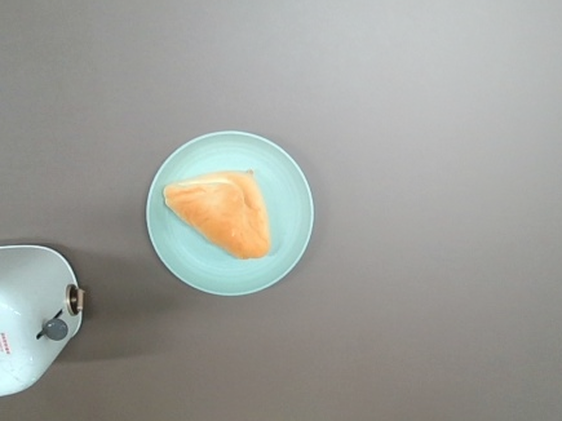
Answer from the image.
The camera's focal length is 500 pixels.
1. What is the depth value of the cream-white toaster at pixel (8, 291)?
0.500 m
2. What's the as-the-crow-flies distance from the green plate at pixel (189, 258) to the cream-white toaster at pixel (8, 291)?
0.216 m
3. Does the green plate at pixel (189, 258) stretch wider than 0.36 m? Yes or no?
No
